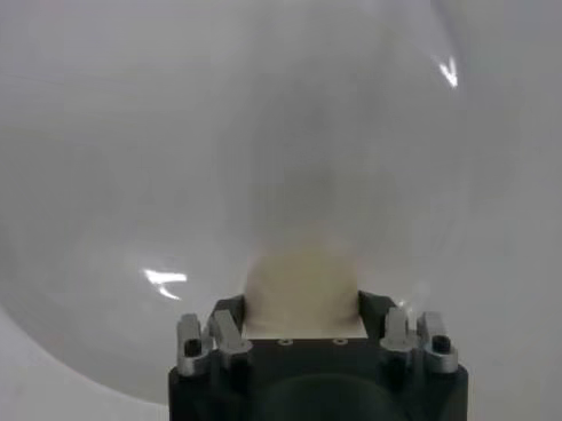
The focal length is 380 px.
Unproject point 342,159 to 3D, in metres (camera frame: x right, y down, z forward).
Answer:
(0.042, -0.034, 0.254)

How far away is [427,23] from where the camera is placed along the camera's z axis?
0.772ft

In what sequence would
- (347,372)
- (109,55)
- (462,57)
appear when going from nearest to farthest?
(347,372) < (109,55) < (462,57)

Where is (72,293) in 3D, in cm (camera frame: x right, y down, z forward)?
(-13.4, 5.3, 24.2)

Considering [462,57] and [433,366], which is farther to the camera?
[462,57]

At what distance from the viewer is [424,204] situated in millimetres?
261

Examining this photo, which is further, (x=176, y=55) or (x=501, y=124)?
(x=501, y=124)

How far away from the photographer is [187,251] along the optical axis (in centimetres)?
25.2

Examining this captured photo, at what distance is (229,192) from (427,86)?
0.147 metres

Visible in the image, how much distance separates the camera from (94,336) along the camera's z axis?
247mm

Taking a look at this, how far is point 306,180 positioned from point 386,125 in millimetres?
65

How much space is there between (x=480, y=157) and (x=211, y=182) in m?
0.193

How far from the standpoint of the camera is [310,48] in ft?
0.785

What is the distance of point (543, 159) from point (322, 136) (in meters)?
0.173

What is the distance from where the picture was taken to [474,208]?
276mm

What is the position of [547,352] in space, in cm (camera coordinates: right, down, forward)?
(22.2, 11.8, 30.5)

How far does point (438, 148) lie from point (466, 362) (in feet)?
0.572

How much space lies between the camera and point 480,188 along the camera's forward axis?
0.275 m

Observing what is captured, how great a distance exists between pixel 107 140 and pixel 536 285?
333mm

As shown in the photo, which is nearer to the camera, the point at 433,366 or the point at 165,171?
the point at 433,366

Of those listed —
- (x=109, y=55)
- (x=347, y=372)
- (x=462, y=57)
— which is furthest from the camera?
(x=462, y=57)

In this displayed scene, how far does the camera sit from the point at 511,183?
0.279m

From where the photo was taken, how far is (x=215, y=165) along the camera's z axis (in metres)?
0.246
